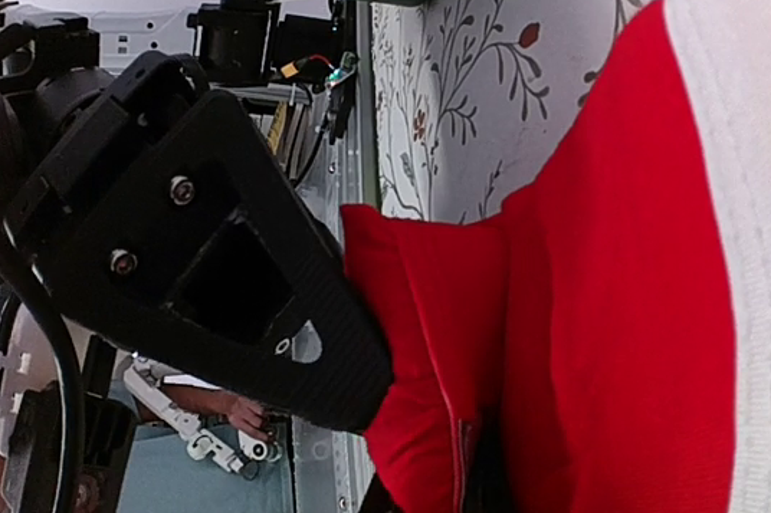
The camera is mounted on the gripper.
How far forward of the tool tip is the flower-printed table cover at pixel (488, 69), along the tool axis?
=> 0.103 m
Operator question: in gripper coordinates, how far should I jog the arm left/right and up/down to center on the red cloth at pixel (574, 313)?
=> right by 0.025 m / up by 0.036 m
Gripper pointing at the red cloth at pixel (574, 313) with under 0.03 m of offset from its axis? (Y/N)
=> N
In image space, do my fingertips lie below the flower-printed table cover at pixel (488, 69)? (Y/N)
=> Y
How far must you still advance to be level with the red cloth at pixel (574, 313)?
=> 0.010 m
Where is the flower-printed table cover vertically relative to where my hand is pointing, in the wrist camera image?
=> up by 0.069 m
